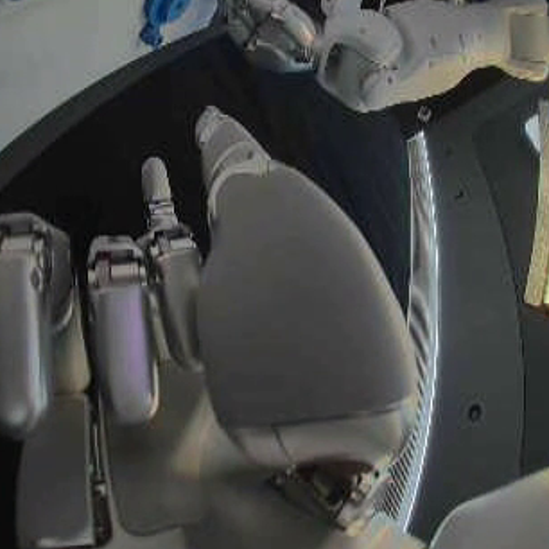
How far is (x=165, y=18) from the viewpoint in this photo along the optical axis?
0.161m

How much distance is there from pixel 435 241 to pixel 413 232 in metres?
0.203

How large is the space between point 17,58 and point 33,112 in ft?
0.197

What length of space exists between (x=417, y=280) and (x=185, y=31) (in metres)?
1.893

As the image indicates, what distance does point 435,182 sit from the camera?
6.758 ft

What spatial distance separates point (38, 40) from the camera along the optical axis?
0.072 meters

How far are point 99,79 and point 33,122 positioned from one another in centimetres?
9.8

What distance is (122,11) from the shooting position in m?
0.124

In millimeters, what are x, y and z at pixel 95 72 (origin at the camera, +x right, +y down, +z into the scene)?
(-170, -154, 155)

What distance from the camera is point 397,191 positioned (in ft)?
6.172

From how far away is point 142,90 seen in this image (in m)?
0.270

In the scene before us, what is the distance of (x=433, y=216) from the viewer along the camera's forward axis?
188.7 centimetres

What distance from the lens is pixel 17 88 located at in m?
0.081

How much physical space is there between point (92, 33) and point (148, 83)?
0.187 metres

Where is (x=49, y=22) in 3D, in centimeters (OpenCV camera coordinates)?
(-13.8, -12.4, 7.0)

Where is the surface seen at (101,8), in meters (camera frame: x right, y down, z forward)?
(-0.124, -0.158, 0.101)

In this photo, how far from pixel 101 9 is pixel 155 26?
2.94 inches

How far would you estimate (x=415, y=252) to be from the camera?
1821mm
